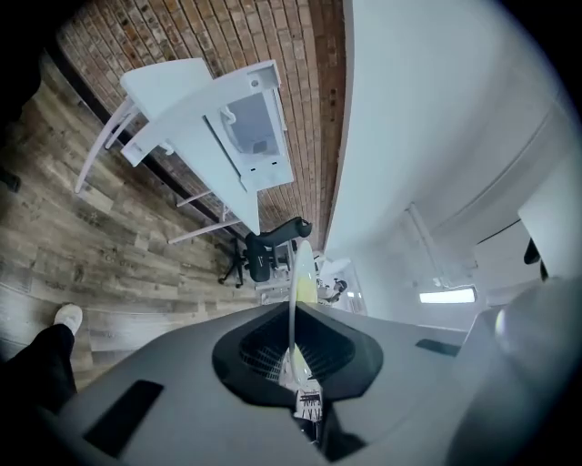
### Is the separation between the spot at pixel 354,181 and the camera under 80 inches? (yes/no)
Yes.

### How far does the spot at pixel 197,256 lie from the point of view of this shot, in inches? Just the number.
44.4

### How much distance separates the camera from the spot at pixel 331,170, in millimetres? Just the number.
1192

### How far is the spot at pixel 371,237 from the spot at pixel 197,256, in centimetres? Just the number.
310.7

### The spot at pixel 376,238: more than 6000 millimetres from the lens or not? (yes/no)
No.

